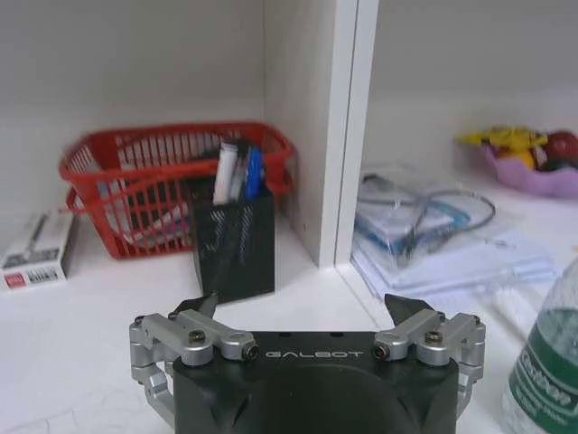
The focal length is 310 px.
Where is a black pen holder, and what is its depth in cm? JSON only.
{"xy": [233, 242], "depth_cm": 28.0}
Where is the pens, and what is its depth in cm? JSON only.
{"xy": [237, 173], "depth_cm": 30.9}
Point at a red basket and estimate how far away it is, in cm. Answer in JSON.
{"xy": [127, 185], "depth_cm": 31.9}
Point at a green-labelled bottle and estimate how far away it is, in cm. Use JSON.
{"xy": [548, 367], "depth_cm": 17.2}
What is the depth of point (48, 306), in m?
0.30
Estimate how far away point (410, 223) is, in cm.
35.8
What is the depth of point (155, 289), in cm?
31.8
